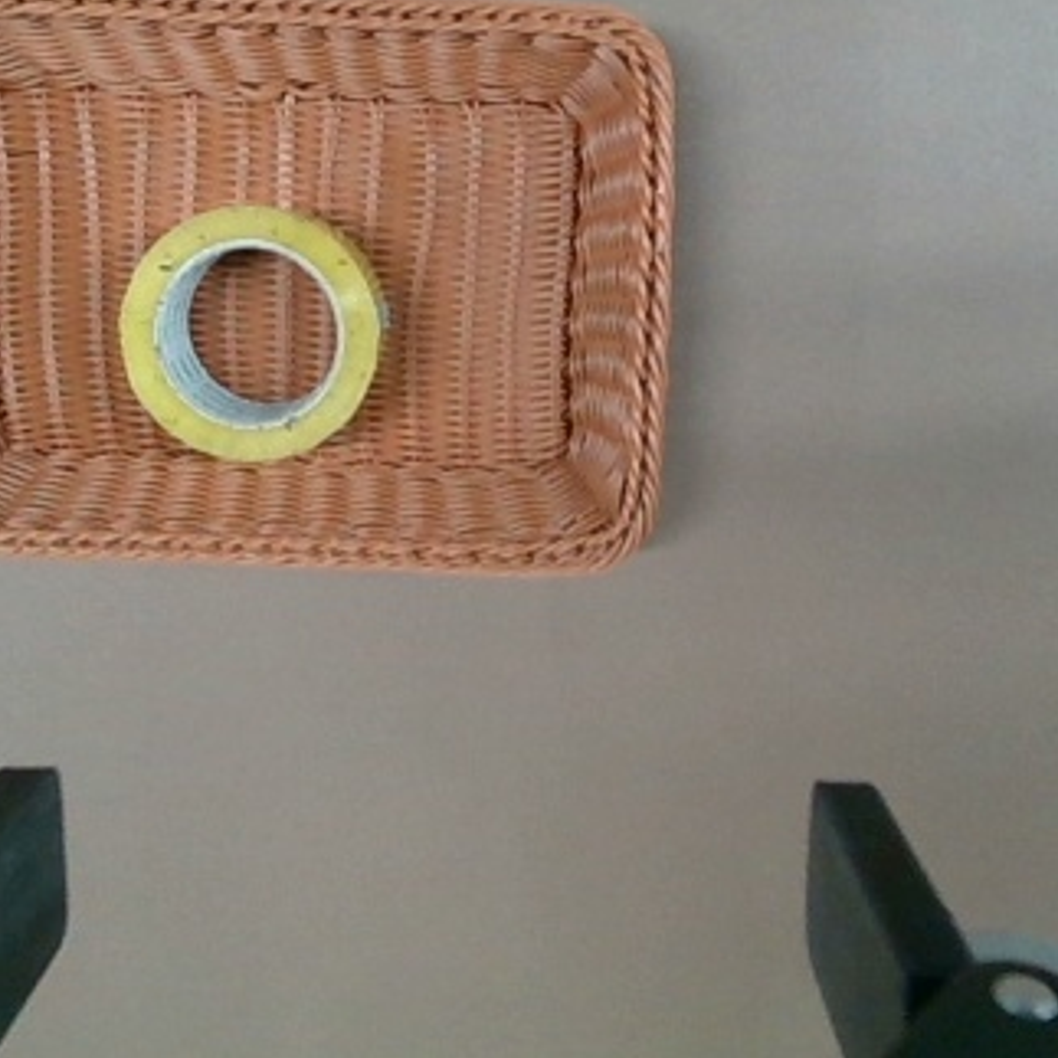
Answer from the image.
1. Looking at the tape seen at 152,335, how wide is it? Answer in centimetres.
11.3 centimetres.
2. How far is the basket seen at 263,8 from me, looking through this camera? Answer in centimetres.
53.5 centimetres.
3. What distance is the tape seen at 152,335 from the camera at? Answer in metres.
0.559 metres.
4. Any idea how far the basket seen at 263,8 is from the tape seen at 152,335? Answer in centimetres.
15.0 centimetres.
